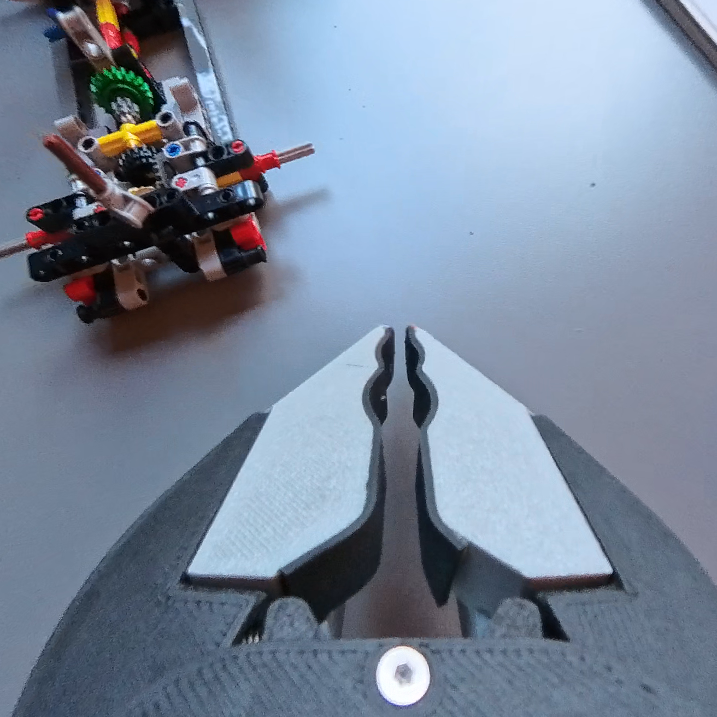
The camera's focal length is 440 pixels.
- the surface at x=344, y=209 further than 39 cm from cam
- No
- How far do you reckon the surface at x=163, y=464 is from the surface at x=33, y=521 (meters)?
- I get 0.050 m.
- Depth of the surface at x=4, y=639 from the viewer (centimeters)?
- Looks like 16.1 cm.
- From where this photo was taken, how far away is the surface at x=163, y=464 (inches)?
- About 6.8 in.
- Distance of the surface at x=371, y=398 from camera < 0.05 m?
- No
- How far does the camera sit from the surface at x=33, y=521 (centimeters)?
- About 17.3 cm from the camera.
